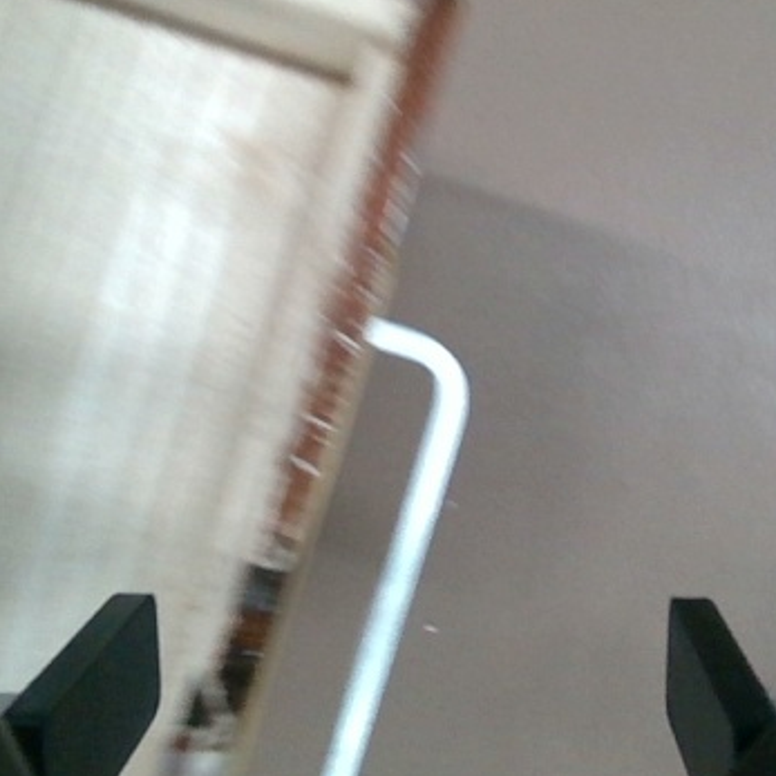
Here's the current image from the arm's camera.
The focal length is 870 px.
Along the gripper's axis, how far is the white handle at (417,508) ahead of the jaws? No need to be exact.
approx. 21 cm
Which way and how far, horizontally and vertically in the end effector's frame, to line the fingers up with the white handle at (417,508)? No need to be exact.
left by 1 cm, then down by 4 cm
